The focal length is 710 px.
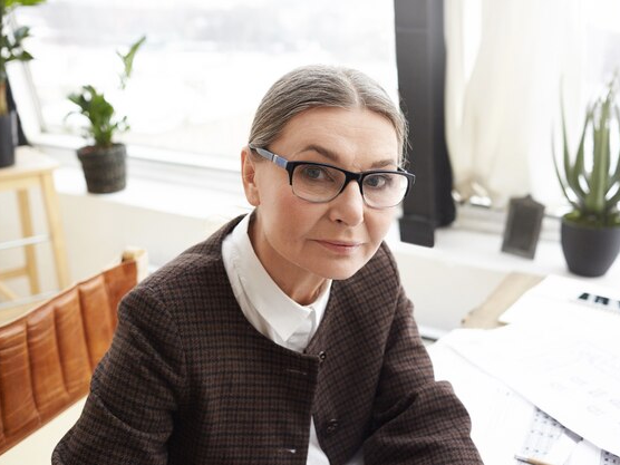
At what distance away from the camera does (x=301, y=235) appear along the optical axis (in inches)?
39.3

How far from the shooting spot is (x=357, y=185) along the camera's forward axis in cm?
98

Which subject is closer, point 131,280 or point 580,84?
point 131,280

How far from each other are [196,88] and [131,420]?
2.26m

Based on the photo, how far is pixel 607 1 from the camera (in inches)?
80.1

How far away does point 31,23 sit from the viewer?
349 cm

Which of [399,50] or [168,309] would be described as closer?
[168,309]

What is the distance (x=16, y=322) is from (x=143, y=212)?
1.70 meters

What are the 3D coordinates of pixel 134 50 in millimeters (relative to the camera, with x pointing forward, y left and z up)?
(2790, 684, 708)

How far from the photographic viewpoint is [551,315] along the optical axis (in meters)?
1.59

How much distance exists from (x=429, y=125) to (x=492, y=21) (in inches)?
13.7

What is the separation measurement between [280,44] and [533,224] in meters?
1.22

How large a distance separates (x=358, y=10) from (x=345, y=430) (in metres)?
1.73

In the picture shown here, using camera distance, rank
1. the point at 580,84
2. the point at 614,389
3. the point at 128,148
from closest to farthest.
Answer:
the point at 614,389, the point at 580,84, the point at 128,148

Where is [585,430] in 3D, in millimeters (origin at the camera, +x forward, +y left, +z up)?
(1165, -453, -326)

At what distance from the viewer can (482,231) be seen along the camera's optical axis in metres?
2.41

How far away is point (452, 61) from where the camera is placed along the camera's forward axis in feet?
7.09

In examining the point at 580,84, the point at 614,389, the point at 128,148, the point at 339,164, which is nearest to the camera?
the point at 339,164

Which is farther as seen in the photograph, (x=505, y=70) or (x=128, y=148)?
(x=128, y=148)

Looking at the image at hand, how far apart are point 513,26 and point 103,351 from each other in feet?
4.74

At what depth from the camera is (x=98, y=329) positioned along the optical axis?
1463 mm

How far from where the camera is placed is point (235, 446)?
1082mm

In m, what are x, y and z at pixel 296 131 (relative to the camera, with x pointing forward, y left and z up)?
(0.99, 0.02, 0.14)
